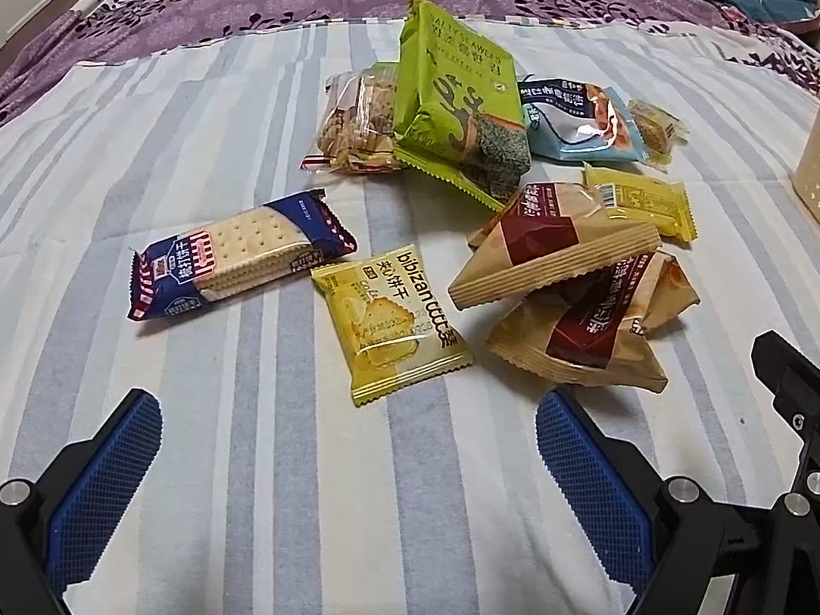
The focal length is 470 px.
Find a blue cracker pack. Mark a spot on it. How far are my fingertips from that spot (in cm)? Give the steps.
Where the fingertips would meet: pixel (344, 384), depth ~ 13.1 cm
Blue cracker pack: pixel (241, 251), depth ~ 23.8 cm
Forward = object depth - fingertip depth = 23.8 - 13.1 = 10.7 cm
Right of the fingertips ~ -5.4 cm
Down from the fingertips ~ -4.1 cm
Straight-line distance = sqrt(forward**2 + right**2 + down**2) = sqrt(10.7**2 + (-5.4)**2 + (-4.1)**2) = 12.7 cm
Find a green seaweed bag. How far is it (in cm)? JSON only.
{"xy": [456, 100], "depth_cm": 24.3}
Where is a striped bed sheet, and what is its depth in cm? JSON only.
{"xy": [197, 524], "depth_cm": 16.5}
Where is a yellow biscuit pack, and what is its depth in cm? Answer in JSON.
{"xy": [392, 327], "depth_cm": 20.8}
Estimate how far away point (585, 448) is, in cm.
8.2
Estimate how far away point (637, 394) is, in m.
0.178
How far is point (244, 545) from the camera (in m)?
0.159
